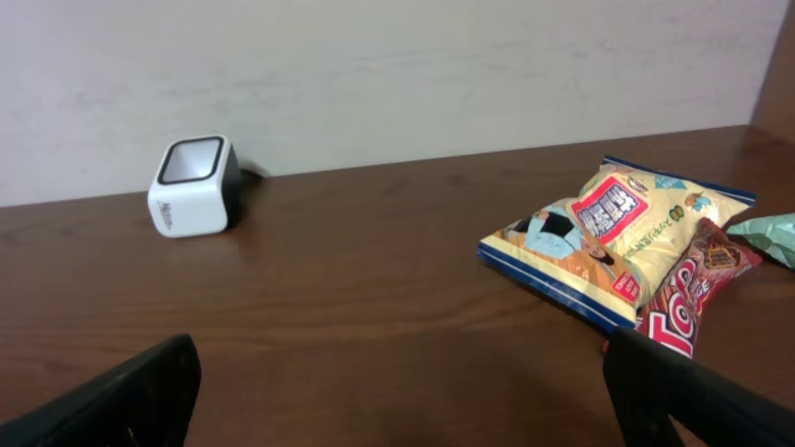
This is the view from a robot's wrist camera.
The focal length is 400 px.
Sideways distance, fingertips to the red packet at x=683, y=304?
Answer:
Right by 0.207 meters.
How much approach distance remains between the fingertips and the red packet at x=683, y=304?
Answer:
Around 0.165 meters.
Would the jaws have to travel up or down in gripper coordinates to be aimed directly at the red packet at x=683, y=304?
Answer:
Down.
